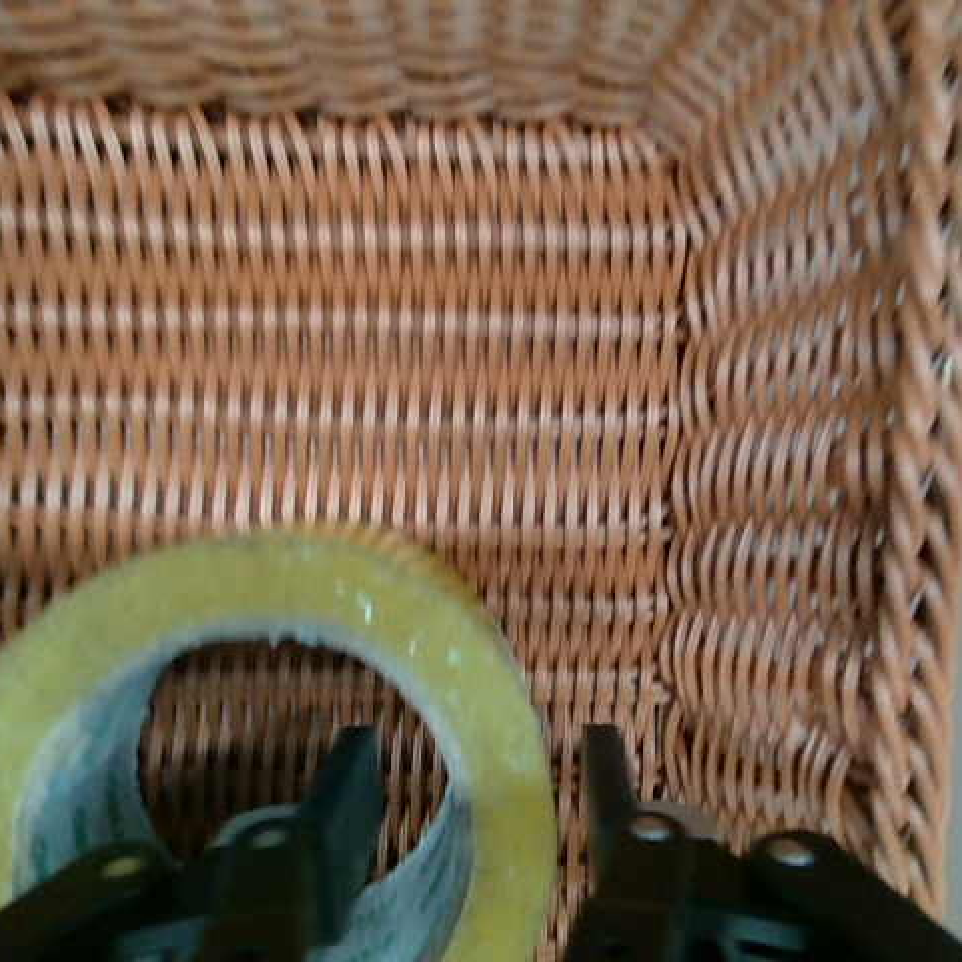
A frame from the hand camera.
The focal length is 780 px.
EE vertical move in image to aim at the basket located at x=586, y=295: up
